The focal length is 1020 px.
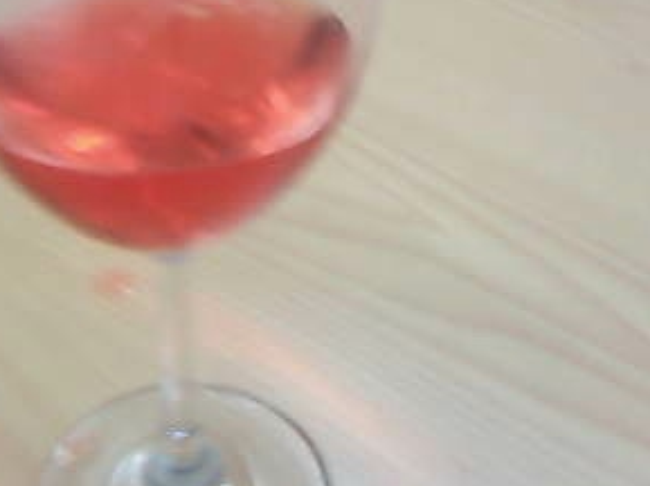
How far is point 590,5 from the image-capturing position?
484 millimetres

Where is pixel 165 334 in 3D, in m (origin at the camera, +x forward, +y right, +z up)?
(0.315, -0.049, -0.028)

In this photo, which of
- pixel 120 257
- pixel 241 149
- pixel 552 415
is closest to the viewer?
pixel 241 149

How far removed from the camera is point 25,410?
291 millimetres

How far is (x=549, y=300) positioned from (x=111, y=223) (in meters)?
0.191

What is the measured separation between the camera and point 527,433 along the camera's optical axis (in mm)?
293

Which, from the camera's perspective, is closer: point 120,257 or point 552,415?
point 552,415

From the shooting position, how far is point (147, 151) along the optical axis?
0.170 m

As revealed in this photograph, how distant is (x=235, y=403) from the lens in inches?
11.64

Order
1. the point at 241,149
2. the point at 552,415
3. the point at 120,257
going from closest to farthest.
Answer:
the point at 241,149 → the point at 552,415 → the point at 120,257

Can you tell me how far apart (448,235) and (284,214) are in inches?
2.22

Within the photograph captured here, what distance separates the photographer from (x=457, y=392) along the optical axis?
303 mm

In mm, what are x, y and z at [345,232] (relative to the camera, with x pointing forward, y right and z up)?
(356, 7, 4)

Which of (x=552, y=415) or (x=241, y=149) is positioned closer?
(x=241, y=149)

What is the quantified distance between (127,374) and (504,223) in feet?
0.462

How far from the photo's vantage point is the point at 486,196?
37.3cm

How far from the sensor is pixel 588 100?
423 millimetres

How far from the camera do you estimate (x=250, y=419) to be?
0.292 m

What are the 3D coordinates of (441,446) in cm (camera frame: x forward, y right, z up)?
(28.8, 3.1, -5.4)

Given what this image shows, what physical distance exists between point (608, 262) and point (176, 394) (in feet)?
0.487

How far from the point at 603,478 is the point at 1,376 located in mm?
169

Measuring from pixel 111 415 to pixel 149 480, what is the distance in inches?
1.00
